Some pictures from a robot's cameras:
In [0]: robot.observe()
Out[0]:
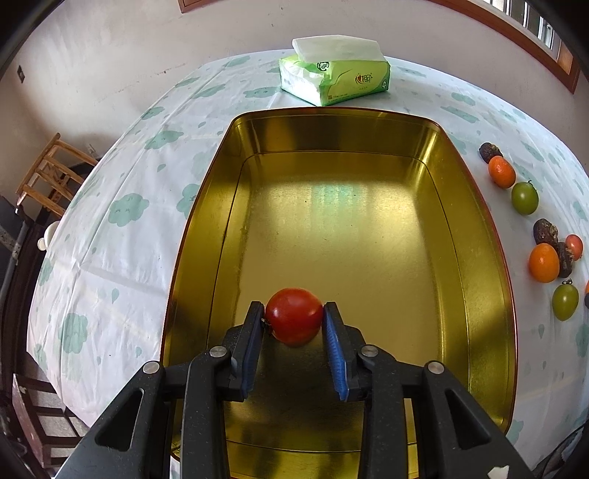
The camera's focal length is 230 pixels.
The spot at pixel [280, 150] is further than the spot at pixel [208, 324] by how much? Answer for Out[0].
6.0 cm
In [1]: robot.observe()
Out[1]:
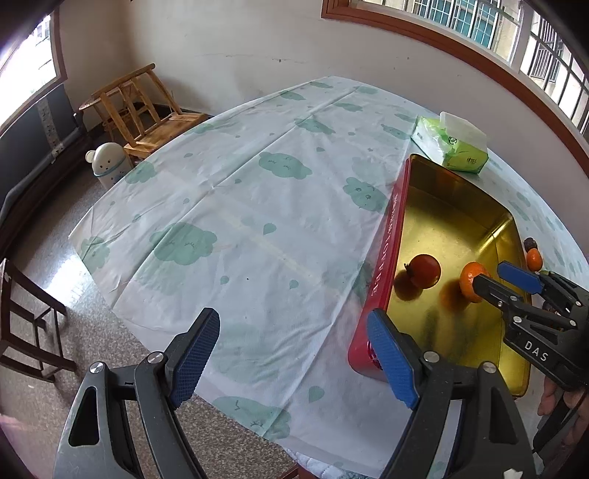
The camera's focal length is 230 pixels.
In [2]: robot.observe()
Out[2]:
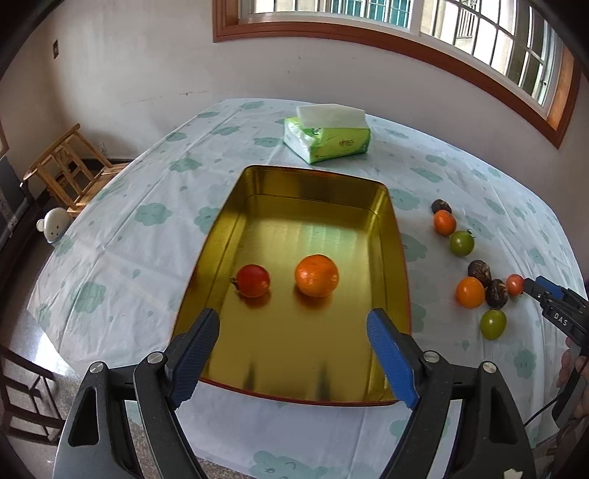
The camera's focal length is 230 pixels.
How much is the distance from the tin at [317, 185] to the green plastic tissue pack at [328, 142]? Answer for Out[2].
11.2 cm
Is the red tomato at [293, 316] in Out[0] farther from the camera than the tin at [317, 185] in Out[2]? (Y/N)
N
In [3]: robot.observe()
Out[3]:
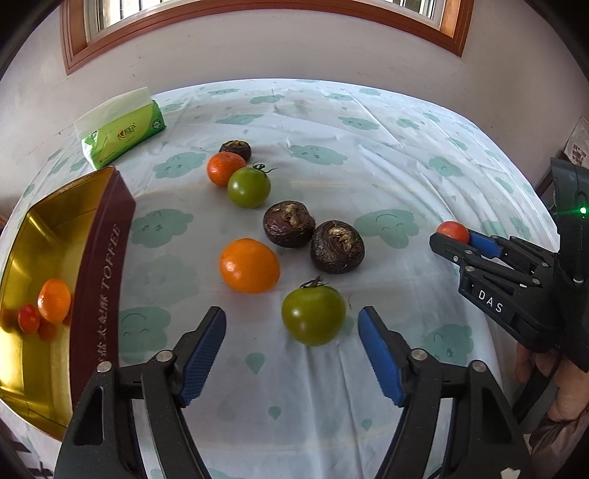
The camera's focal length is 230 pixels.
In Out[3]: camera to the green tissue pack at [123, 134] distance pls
22.9 cm
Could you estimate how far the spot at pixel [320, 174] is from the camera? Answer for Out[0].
18.4 cm
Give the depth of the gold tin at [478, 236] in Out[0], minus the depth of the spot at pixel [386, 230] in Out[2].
-13.4 cm
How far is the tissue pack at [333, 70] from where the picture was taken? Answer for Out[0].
20.1 cm
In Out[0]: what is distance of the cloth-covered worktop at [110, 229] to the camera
18.7 cm
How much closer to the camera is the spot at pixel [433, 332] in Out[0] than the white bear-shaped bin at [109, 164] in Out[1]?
72.5 cm
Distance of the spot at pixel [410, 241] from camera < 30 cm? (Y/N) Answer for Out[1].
Y
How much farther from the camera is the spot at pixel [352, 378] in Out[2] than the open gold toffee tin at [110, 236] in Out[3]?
3.0 cm
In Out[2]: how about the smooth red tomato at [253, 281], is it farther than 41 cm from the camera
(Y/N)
N
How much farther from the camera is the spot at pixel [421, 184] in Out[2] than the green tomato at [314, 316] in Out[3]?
22.9 cm
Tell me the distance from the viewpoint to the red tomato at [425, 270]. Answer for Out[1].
16.8 cm
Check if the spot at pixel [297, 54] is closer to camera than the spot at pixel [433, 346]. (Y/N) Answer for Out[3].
N
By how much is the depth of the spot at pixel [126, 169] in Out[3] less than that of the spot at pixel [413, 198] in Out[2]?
8.9 cm
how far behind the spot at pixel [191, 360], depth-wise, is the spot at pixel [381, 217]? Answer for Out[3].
12.9 cm
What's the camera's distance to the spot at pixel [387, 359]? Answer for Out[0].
7.1 cm
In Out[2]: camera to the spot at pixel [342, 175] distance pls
25.5 cm
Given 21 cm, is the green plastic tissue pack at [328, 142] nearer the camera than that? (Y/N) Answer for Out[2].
N
